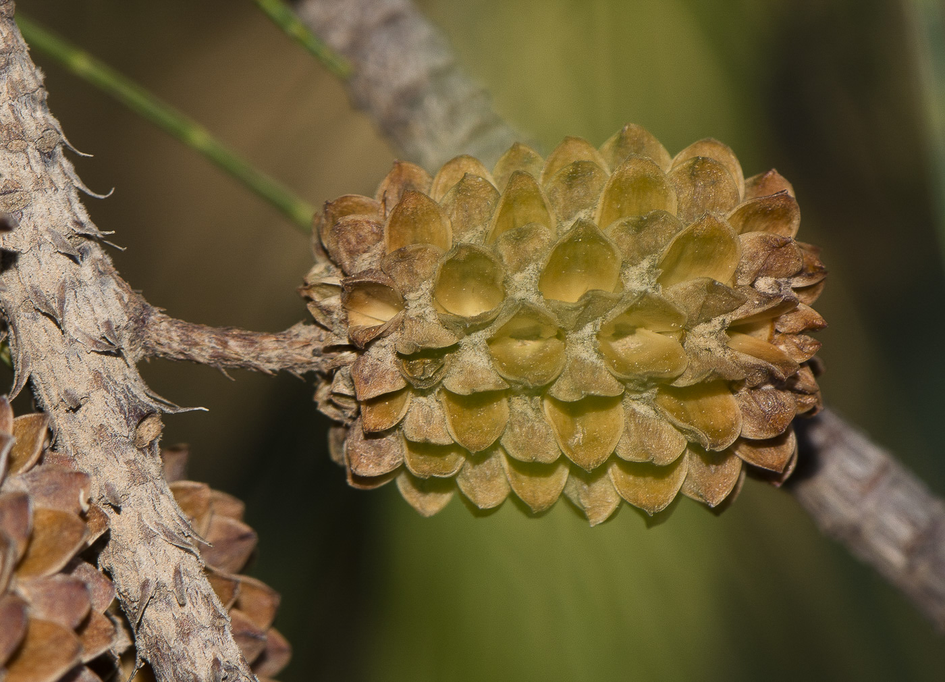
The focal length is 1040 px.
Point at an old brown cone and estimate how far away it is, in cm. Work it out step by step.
Pixel: (567, 325)
Opposite edges: (337, 337), (820, 318)
Apparent span = √((820 - 337)² + (337 - 318)²) = 483 px
Real span ≈ 2.0 cm
Distance from the camera = focal length · real span / apparent span = 1040 · 2.0 / 483 = 4.3 cm
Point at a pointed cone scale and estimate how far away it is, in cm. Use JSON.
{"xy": [642, 355], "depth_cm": 4.3}
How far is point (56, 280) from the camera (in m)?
0.043
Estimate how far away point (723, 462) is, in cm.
4.6
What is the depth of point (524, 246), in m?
0.043
